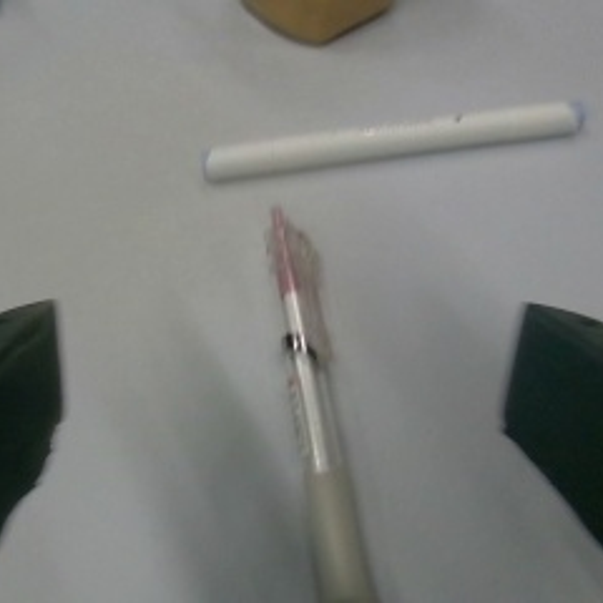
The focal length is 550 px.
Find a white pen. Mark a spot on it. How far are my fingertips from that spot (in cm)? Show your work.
Where the fingertips would meet: at (271, 332), depth ≈ 11.2 cm
White pen: at (393, 139), depth ≈ 20.7 cm
Forward = object depth - fingertip depth = 20.7 - 11.2 = 9.5 cm
Right of the fingertips ≈ 5.4 cm
Down from the fingertips ≈ -6.8 cm
Total distance = √(forward² + right² + down²) = √(9.5² + 5.4² + (-6.8)²) = 12.9 cm
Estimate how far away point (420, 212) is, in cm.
20.0
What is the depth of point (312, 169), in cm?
21.6
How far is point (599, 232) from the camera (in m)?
0.19
